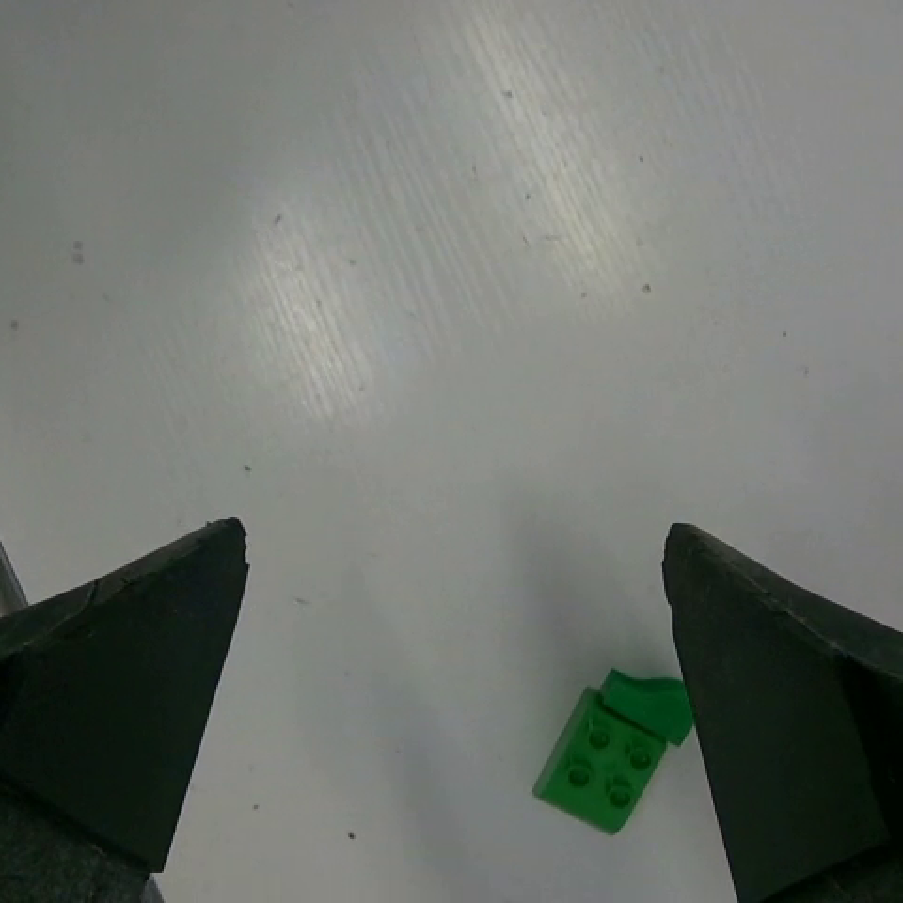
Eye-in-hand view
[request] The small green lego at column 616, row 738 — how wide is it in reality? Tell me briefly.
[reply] The true width of the small green lego at column 616, row 738 is 1.4in.
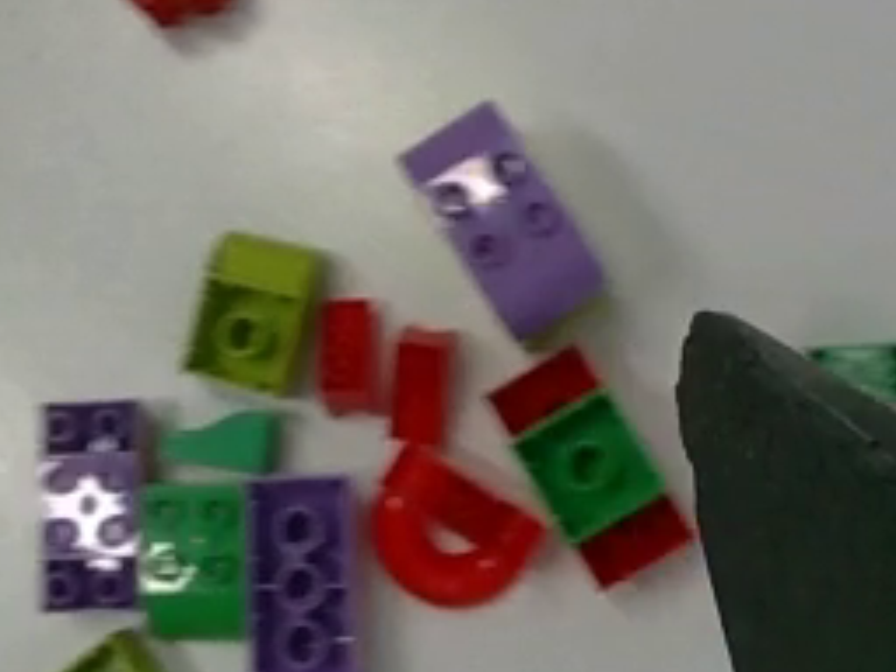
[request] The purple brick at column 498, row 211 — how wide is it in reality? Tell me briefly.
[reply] The true width of the purple brick at column 498, row 211 is 1.1in.
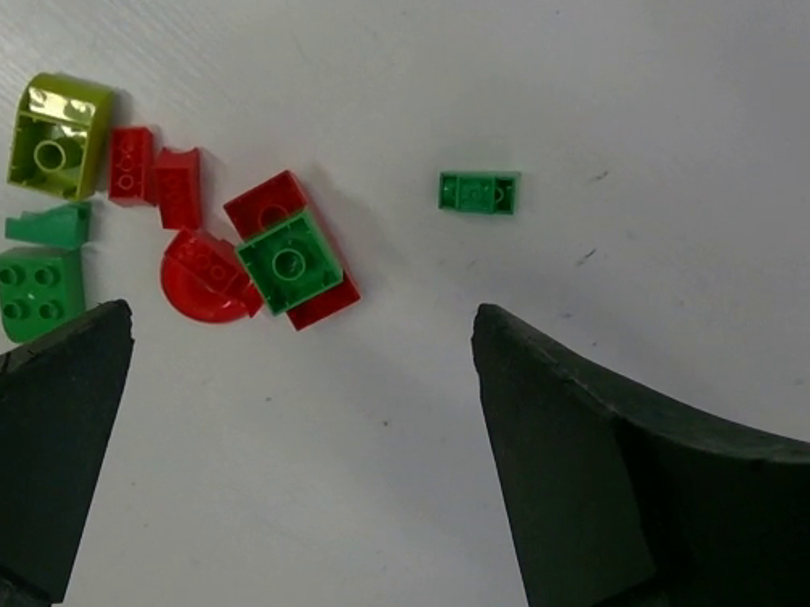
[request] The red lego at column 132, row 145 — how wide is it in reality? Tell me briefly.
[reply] The true width of the red lego at column 132, row 145 is 0.7in.
